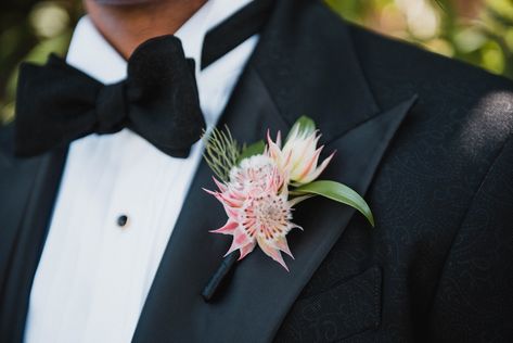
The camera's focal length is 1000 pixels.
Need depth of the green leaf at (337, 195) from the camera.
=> about 60 cm
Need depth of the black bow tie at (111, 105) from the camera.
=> about 69 cm
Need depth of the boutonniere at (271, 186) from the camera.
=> about 60 cm
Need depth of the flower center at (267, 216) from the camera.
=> about 60 cm
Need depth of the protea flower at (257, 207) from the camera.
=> about 60 cm
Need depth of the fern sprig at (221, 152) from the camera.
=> about 65 cm
